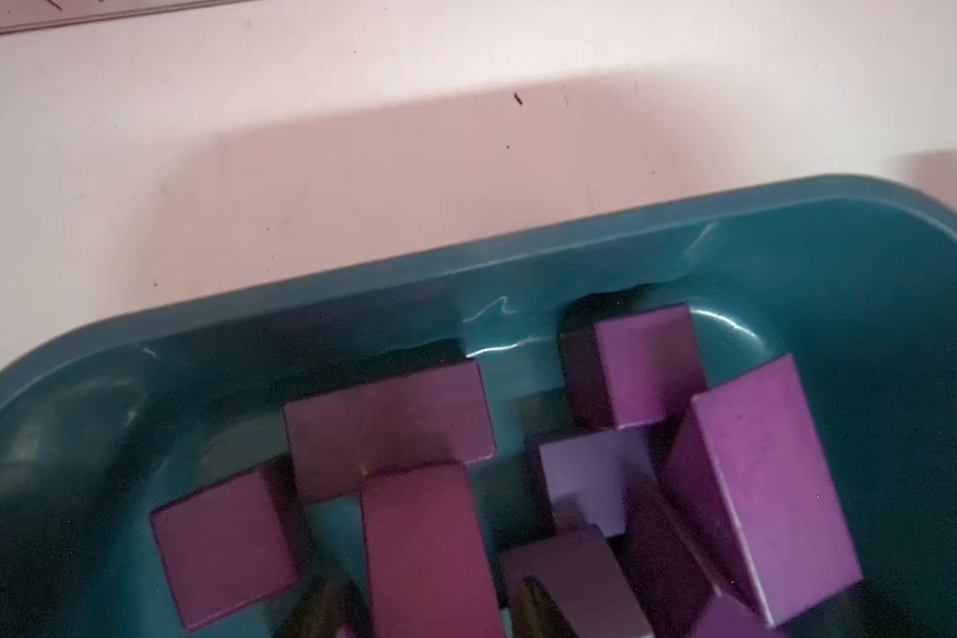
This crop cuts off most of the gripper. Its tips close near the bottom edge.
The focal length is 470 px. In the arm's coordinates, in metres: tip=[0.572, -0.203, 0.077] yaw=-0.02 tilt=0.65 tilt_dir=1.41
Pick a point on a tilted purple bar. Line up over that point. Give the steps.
Tilted purple bar: pixel (425, 510)
Going straight down, the gripper lands at: (415, 581)
Error right in the image ≈ 0.004 m
Error up in the image ≈ 0.014 m
Image right, in the arm's axes = (cos(yaw), sin(yaw)) = (cos(-0.02), sin(-0.02)) = (1.000, -0.020)
Image up, in the arm's axes = (-sin(yaw), cos(yaw)) = (0.020, 1.000)
Move = error right · image right + error up · image up = 0.004 · (1.000, -0.020) + 0.014 · (0.020, 1.000) = (0.004, 0.014) m
New position = tip + move = (0.572, -0.203) + (0.004, 0.014) = (0.576, -0.189) m
Distance to move = √(0.004² + 0.014²) = 0.015 m
Lined up before moving (within 0.02 m)? 0.015 < 0.02, so yes
